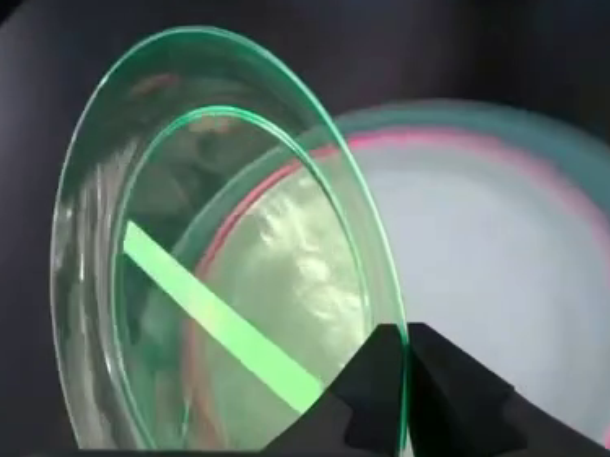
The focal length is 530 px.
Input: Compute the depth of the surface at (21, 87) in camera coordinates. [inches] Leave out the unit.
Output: 15.5
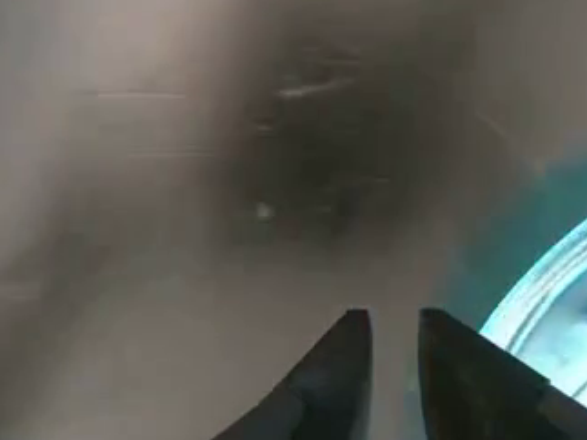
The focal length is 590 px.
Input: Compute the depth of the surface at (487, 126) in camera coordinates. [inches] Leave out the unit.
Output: 4.5
